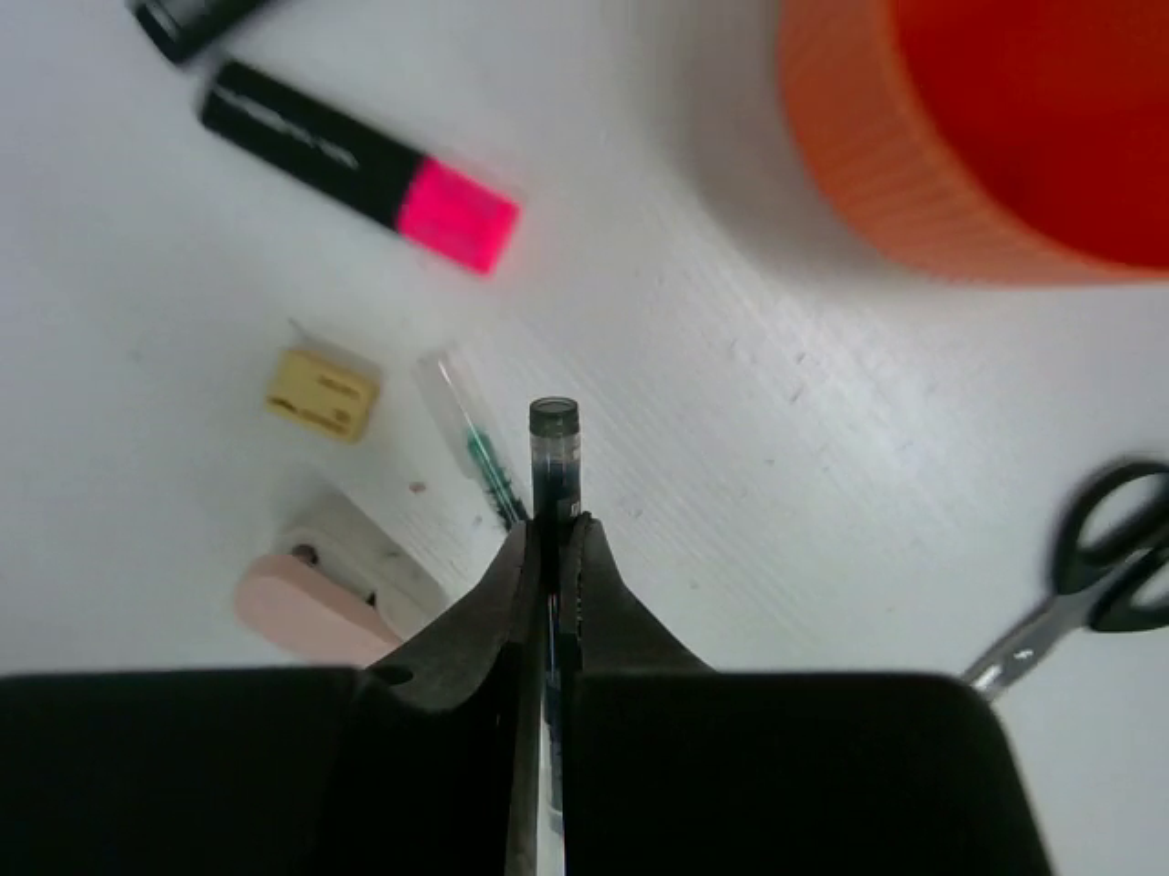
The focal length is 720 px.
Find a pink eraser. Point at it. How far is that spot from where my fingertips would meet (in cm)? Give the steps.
Where the fingertips would meet: pixel (562, 536), depth ≈ 14.9 cm
Pink eraser: pixel (452, 214), depth ≈ 22.6 cm
Forward = object depth - fingertip depth = 22.6 - 14.9 = 7.7 cm
Right of the fingertips ≈ -3.7 cm
Down from the fingertips ≈ -9.1 cm
Total distance = sqrt(forward^2 + right^2 + down^2) = sqrt(7.7^2 + (-3.7)^2 + (-9.1)^2) = 12.5 cm
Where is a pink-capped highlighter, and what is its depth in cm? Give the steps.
Location: (415, 196)
Edges: (208, 92), (506, 241)
Span in pixels = sqrt((506 - 208)^2 + (241 - 92)^2) = 333 px
Real span ≈ 10.2 cm
Distance from the camera = focal length * real span / span in pixels = 720 * 10.2 / 333 = 22.1 cm
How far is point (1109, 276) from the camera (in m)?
0.166
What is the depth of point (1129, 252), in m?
0.171
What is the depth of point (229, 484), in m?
0.254
